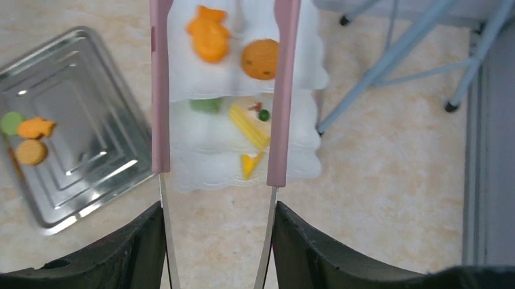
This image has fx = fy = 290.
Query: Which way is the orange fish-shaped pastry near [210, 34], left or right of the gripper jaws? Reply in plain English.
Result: For alignment with the orange fish-shaped pastry near [210, 34], the direction of travel is left.
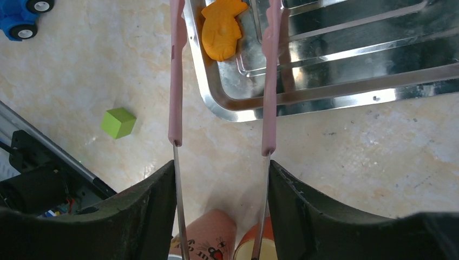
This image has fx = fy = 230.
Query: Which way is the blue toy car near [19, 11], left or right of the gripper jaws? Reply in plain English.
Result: For alignment with the blue toy car near [19, 11], the direction of travel is left.
